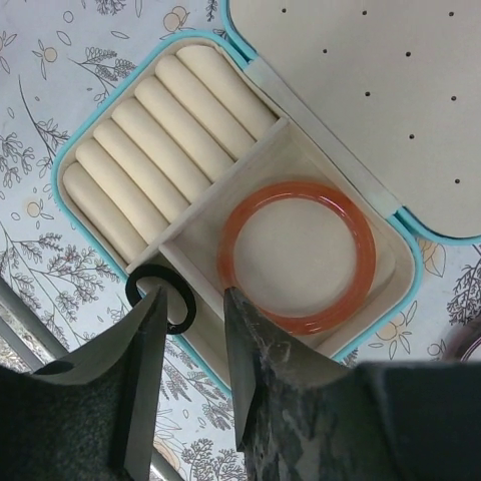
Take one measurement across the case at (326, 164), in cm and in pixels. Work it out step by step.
Real span ≈ 13.6 cm
Endpoints: (224, 38), (420, 281)
Apparent span = √((420 - 224)² + (281 - 38)²) = 312 px
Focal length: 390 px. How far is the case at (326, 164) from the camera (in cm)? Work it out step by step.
Depth = focal length × real span / apparent span = 390 × 13.6 / 312 = 17.0 cm
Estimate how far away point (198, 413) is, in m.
0.229
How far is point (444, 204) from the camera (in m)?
0.160
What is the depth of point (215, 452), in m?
0.230
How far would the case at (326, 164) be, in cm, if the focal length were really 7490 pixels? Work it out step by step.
Depth = focal length × real span / apparent span = 7490 × 13.6 / 312 = 326.5 cm
